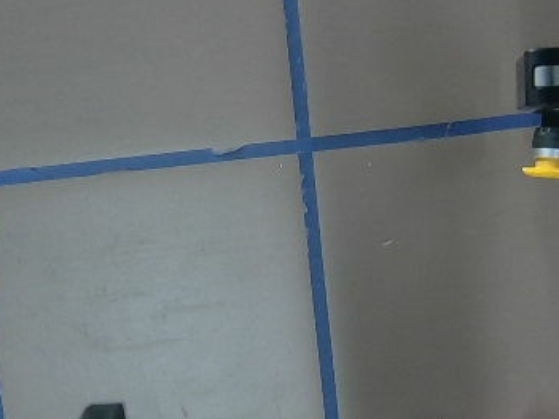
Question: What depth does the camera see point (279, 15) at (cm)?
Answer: 50.5 cm.

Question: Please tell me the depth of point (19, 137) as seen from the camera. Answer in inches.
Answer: 20.4 in.

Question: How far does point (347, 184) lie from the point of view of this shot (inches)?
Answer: 20.2 in.

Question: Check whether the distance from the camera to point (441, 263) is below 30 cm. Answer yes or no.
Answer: No.

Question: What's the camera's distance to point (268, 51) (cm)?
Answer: 50.7 cm.

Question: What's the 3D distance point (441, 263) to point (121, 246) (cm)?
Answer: 22.3 cm.

